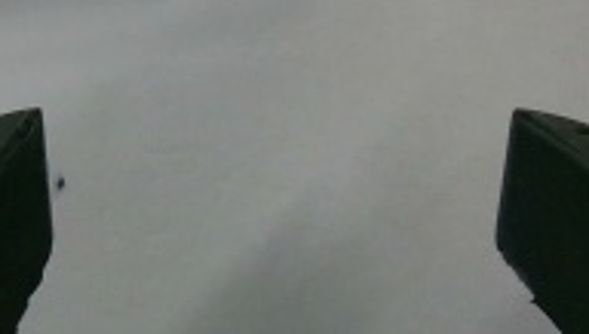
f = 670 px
the depth at pixel <486, 194>, in mm? A rough figure will do. Say it as you would aloud.
One hundred forty-eight millimetres.
Of pixel <556, 127> and pixel <486, 289>, which one is farther from the camera?
Pixel <486, 289>.
How far does the camera sit from pixel <437, 124>, in mm? A rough figure will do. Say it as you would aloud.
One hundred fifty-five millimetres.
what is distance of pixel <286, 136> to the camera
In mm, please. A rough figure will do. Say it as you would aloud.
One hundred fifty-five millimetres.
